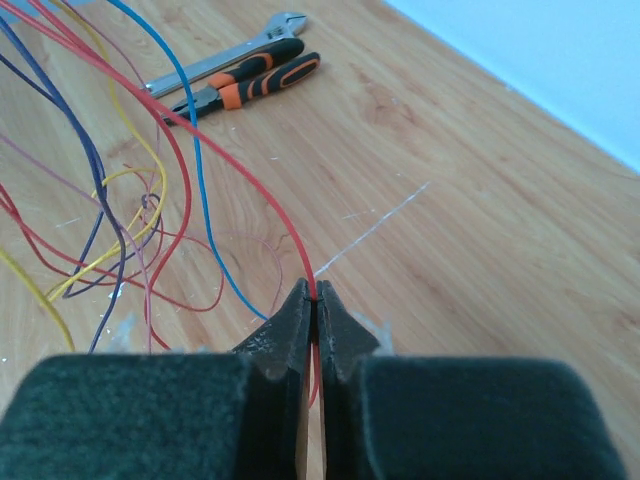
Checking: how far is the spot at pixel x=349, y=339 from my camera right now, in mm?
Estimated at 88 millimeters.
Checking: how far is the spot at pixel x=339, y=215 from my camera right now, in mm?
Estimated at 358 millimeters.
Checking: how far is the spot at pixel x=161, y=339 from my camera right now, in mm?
Estimated at 294 millimeters.
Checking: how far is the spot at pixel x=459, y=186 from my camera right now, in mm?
Estimated at 378 millimeters.
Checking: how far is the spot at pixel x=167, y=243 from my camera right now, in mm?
Estimated at 340 millimeters.
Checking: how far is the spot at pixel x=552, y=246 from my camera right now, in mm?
Estimated at 342 millimeters.
